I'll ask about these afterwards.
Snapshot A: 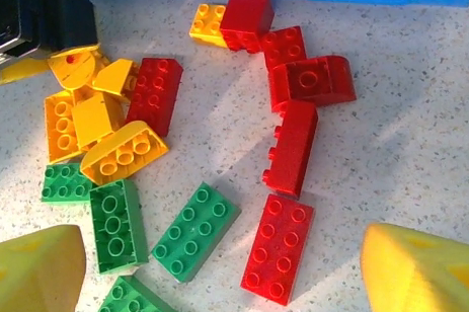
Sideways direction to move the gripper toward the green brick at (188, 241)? Left.
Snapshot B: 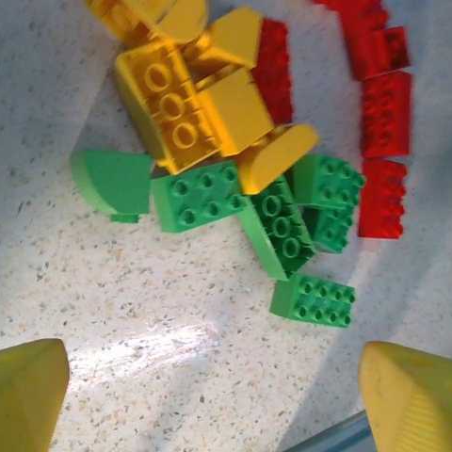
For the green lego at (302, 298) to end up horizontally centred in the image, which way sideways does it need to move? Left.
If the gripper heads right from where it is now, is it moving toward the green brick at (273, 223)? Yes.
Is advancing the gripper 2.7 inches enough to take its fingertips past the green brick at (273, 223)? No.
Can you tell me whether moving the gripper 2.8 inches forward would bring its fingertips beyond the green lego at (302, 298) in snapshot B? No.
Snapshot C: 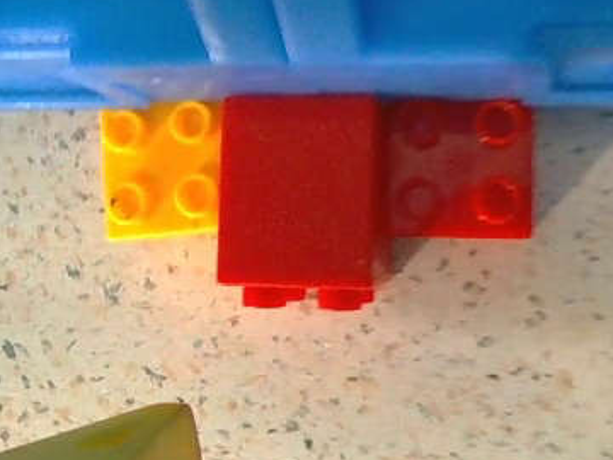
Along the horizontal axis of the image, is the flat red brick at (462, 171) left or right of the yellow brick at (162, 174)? Right.
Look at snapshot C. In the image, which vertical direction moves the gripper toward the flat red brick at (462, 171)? Up.
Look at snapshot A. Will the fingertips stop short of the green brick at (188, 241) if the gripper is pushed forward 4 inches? Yes.
